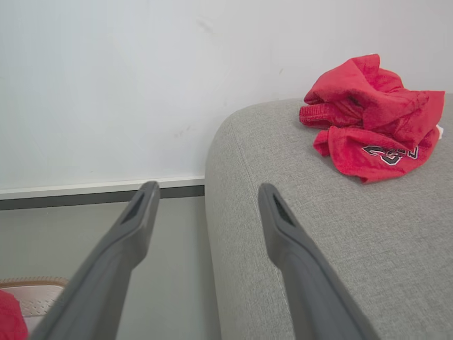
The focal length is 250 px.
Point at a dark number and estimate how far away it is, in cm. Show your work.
Pixel: (391, 156)
Endpoints: (370, 155), (417, 155)
Size in the image = 417 − 370 = 47 px
Actual size ≈ 4.8 cm
Distance from the camera = focal length × actual size / size in the image = 250 × 4.8 / 47 = 25.5 cm
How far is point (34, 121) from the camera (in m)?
0.55
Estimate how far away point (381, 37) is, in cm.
51.2
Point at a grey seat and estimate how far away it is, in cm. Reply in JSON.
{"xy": [399, 252], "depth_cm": 18.3}
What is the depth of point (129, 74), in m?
0.51
